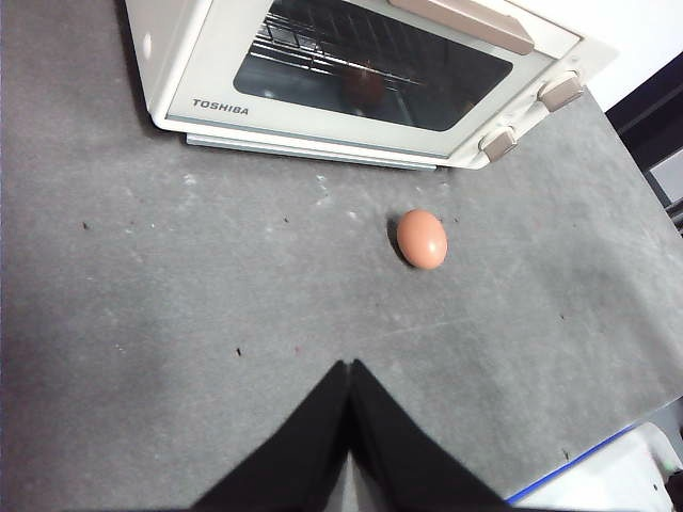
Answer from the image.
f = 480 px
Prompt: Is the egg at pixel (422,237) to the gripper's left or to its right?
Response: right

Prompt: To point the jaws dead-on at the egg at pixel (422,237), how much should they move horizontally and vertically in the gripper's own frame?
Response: 6.5 cm right, 6.6 cm down

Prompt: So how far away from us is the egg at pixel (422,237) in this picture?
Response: 43.8 cm

